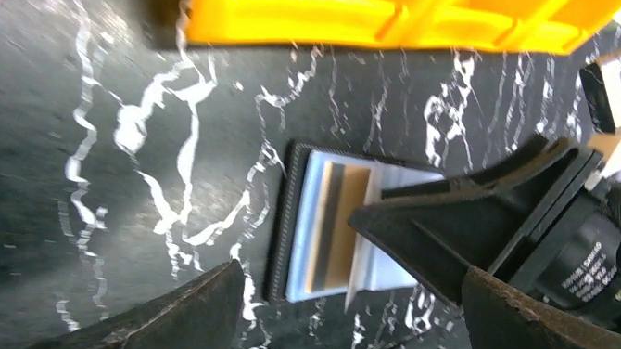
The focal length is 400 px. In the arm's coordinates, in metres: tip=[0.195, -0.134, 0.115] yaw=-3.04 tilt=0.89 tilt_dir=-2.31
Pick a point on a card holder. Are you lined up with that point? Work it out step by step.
Card holder: at (328, 263)
Going straight down, the gripper lands at: (224, 203)
Gap right in the image ≈ 0.063 m
Gap up in the image ≈ -0.053 m
Image right, in the arm's axes = (cos(yaw), sin(yaw)) = (cos(-3.04), sin(-3.04)) = (-0.995, -0.101)
Image up, in the arm's axes = (-sin(yaw), cos(yaw)) = (0.101, -0.995)
Move = gap right × image right + gap up × image up = 0.063 × (-0.995, -0.101) + (-0.053) × (0.101, -0.995) = (-0.068, 0.046) m
Goal = tip + move = (0.195, -0.134) + (-0.068, 0.046) = (0.127, -0.088) m
Distance to move = √((-0.068)² + 0.046²) = 0.082 m
Lined up (within 0.02 m)? 0.082 ≥ 0.02, so no
